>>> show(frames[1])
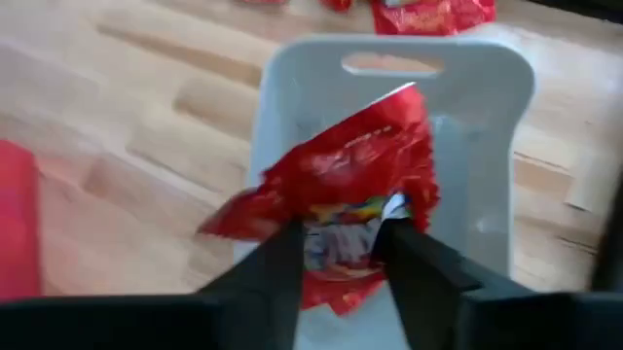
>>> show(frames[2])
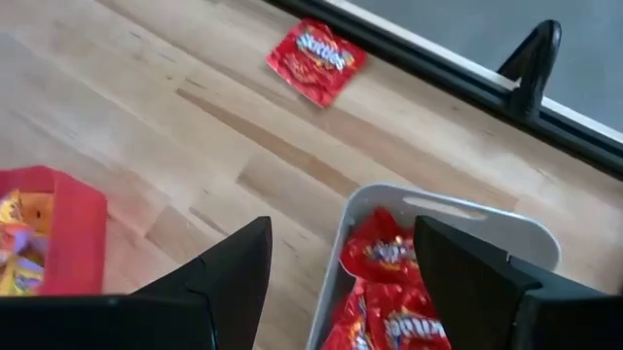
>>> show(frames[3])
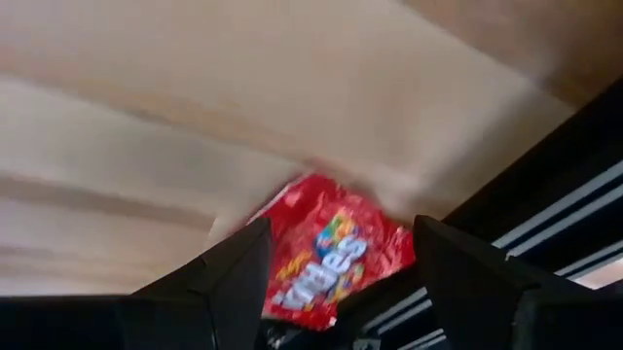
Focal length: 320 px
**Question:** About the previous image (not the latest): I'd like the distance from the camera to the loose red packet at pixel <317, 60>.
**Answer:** About 0.318 meters from the camera.

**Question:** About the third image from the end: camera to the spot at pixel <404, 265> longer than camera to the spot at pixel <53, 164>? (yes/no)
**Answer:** No

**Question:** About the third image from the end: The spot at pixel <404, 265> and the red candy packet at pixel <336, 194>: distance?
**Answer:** About 0.026 meters.

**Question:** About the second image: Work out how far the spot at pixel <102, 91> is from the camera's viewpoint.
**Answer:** The depth is 0.339 meters.

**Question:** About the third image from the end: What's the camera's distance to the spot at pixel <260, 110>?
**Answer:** The camera is 0.165 meters from the spot at pixel <260, 110>.

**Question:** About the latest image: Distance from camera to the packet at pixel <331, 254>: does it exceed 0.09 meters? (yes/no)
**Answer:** Yes

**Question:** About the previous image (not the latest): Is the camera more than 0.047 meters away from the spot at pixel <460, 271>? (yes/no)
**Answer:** Yes

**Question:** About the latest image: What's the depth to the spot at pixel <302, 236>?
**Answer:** I'd say 0.114 meters.

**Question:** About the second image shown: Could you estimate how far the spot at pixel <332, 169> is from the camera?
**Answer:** The camera is 0.300 meters from the spot at pixel <332, 169>.

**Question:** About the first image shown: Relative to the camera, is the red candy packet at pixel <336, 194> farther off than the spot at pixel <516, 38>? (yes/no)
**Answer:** No

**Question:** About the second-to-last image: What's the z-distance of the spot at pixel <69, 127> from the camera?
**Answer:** Roughly 0.331 meters.

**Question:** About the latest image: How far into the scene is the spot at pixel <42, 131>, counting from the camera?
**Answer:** About 0.084 meters.

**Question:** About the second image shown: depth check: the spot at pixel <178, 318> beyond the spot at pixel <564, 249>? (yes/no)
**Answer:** No

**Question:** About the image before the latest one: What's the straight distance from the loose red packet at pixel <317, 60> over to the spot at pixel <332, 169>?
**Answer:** My estimate is 0.113 meters.

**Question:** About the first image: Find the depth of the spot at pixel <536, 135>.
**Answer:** 0.224 meters from the camera.

